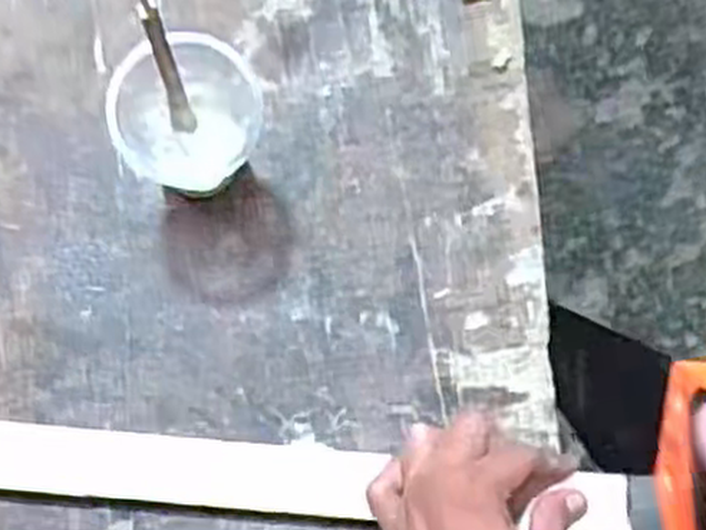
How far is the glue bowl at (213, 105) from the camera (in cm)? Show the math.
Opposite edges: (184, 31), (184, 193)
True size ≈ 8.0 cm
Size in pixels = 193 − 31 = 162 px
Focal length ≈ 990 px
Distance = focal length × true size ÷ size in pixels = 990 × 8.0 ÷ 162 = 48.9 cm
